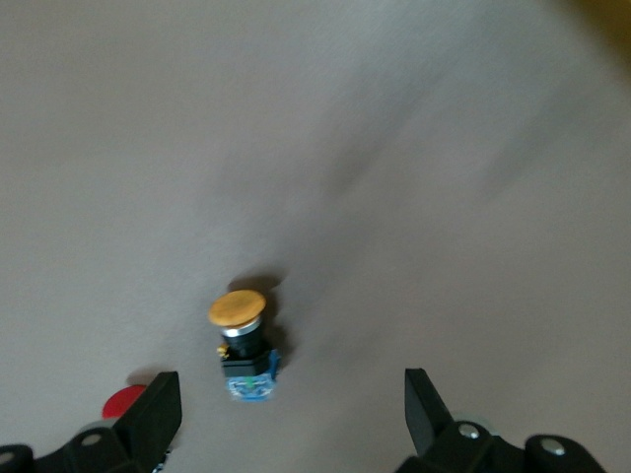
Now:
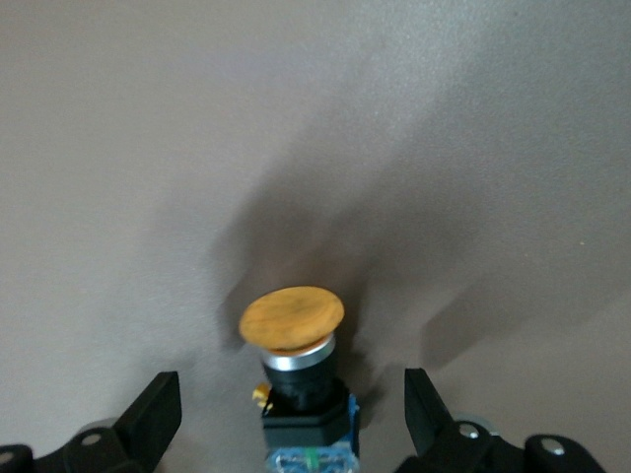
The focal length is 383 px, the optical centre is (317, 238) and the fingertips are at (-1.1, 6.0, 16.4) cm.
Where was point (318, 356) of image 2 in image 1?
[251, 328]
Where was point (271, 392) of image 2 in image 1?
[228, 348]
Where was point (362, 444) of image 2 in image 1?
[278, 375]
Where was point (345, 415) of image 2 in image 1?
[267, 359]
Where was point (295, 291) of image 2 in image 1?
[238, 293]
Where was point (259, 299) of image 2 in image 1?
[219, 298]
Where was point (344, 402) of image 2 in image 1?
[268, 353]
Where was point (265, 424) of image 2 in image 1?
[224, 364]
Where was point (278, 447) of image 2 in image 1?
[231, 377]
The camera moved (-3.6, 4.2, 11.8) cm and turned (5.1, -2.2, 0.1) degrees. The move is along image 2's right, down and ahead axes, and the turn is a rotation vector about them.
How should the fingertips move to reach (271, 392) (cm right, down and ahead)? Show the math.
In image 1: (228, 348)
Lens distortion: small
Without the rotation = (228, 348) rotated by (-5.1, 2.2, -0.1) degrees = (241, 385)
Parallax in x = 241 − 271 = -30 px
Pixels from centre = 241 − 317 = -76 px
Depth = (focal length × move right − pixels from centre × move ahead) / parallax = (383 × (-3.6) − (-76) × 11.8) / (-30) = (-1378.8 − (-896.8)) / (-30) = -482 / (-30) = 16.1 cm
Right of the camera = (x − centre x) × depth / focal length = (271 − 317) × 16.1 / 383 = -1.9 cm
Down from the camera = (y − centre y) × depth / focal length = (392 − 238) × 16.1 / 383 = 6.5 cm
From the fingertips = (right, down, depth) − fingertips = (-1.9, 6.5, 16.1) − (-1.1, 6.0, 16.4) = (-0.8, 0.5, -0.3) cm
Between the fingers? yes
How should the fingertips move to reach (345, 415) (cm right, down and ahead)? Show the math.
In image 1: (267, 359)
Lens distortion: small
Without the rotation = (267, 359) rotated by (-5.1, 2.2, -0.1) degrees = (281, 397)
Parallax in x = 281 − 345 = -64 px
Pixels from centre = 281 − 317 = -36 px
Depth = (focal length × move right − pixels from centre × move ahead) / parallax = (383 × (-3.6) − (-36) × 11.8) / (-64) = (-1378.8 − (-424.8)) / (-64) = -954 / (-64) = 14.9 cm
Right of the camera = (x − centre x) × depth / focal length = (345 − 317) × 14.9 / 383 = 1.1 cm
Down from the camera = (y − centre y) × depth / focal length = (415 − 238) × 14.9 / 383 = 6.9 cm
From the fingertips = (right, down, depth) − fingertips = (1.1, 6.9, 14.9) − (-1.1, 6.0, 16.4) = (2.2, 0.9, -1.5) cm
Between the fingers? maybe
